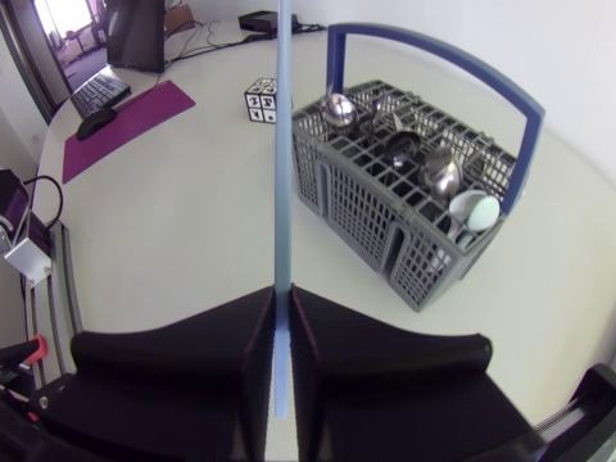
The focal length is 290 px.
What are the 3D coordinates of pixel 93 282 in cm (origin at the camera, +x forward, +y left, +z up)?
(31.5, 29.0, -7.6)

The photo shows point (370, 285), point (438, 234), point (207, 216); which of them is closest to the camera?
point (438, 234)

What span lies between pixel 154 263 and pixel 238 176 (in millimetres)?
172

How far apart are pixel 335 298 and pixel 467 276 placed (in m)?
0.154

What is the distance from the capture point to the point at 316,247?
33.4cm

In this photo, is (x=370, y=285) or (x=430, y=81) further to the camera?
(x=430, y=81)

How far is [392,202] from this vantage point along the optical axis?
0.209m

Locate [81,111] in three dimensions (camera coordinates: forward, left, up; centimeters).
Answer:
(63.7, 68.8, 36.2)

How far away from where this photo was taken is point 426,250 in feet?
0.709

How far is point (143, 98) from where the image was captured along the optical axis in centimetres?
62.5

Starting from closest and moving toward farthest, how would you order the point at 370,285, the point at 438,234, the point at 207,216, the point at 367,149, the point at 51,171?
the point at 438,234
the point at 367,149
the point at 370,285
the point at 207,216
the point at 51,171

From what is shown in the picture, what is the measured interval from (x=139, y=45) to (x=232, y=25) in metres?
0.477

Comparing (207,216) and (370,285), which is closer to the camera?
(370,285)

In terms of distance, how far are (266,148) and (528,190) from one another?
428mm

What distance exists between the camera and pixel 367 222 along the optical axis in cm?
27.1

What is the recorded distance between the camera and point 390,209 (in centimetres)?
22.8

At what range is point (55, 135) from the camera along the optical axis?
0.612 m

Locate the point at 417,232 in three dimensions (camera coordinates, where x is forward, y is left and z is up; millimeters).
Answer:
(212, -84, -2)

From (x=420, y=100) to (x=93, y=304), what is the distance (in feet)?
1.565

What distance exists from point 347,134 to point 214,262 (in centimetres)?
20.5

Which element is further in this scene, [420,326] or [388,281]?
[388,281]

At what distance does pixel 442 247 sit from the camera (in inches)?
7.52

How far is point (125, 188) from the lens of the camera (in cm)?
42.1
